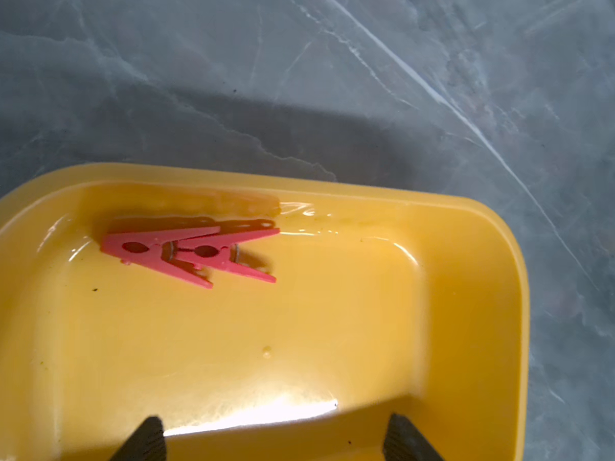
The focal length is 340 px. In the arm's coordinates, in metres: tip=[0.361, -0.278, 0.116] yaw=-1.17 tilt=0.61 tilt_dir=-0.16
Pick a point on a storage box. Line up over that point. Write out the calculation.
Storage box: at (210, 346)
Where the gripper would land: (219, 345)
Offset right in the image ≈ -0.005 m
Offset up in the image ≈ 0.000 m
Image right, in the arm's axes = (cos(yaw), sin(yaw)) = (cos(-1.17), sin(-1.17)) = (0.390, -0.921)
Image up, in the arm's axes = (-sin(yaw), cos(yaw)) = (0.921, 0.390)
Move = offset right · image right + offset up · image up = -0.005 · (0.390, -0.921) + 0.000 · (0.921, 0.390) = (-0.002, 0.005) m
New position = tip + move = (0.361, -0.278) + (-0.002, 0.005) = (0.359, -0.273) m
Length of the move = √((-0.002)² + 0.005²) = 0.005 m
Lined up to begin with (within 0.02 m)? 0.005 < 0.02, so yes
